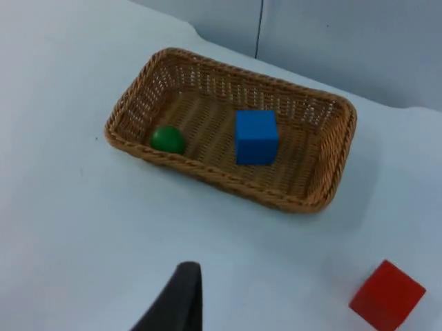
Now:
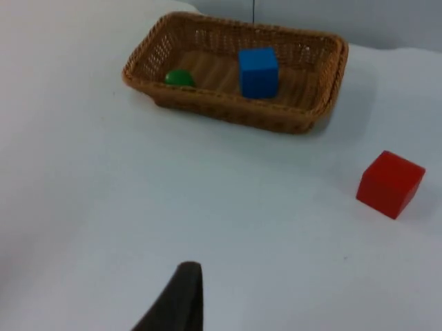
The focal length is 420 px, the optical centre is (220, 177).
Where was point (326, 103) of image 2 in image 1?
[326, 193]
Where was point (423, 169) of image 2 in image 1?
[423, 290]
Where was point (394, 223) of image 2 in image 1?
out of view
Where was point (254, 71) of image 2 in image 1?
[251, 141]
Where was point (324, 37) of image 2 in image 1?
[332, 101]
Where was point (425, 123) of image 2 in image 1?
[430, 210]
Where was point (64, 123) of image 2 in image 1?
[37, 173]
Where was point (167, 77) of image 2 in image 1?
[155, 135]
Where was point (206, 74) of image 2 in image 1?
[199, 126]
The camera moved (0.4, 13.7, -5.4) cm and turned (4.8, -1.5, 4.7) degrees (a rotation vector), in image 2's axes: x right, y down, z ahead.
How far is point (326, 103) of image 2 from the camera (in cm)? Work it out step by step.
Same point in image 1: (326, 193)
Lens distortion: small
Corrected for the turn = (326, 193) rotated by (-4.8, 1.5, -4.7) degrees = (341, 219)
Parallax in y = 219 - 103 = 116 px
Pixels from centre = 219 - 177 = 42 px
Depth = (focal length * move down - pixels from centre * move ahead) / parallax = (420 * 13.7 - 42 * (-5.4)) / 116 = (5754 - (-226.8)) / 116 = 5980.8 / 116 = 51.6 cm
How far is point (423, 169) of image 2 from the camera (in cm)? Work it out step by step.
Same point in image 1: (423, 290)
Lens distortion: small
Corrected for the turn = (423, 290) rotated by (-4.8, 1.5, -4.7) degrees = (453, 312)
Parallax in y = 312 - 169 = 143 px
Pixels from centre = 312 - 177 = 135 px
Depth = (focal length * move down - pixels from centre * move ahead) / parallax = (420 * 13.7 - 135 * (-5.4)) / 143 = (5754 - (-729)) / 143 = 6483 / 143 = 45.3 cm
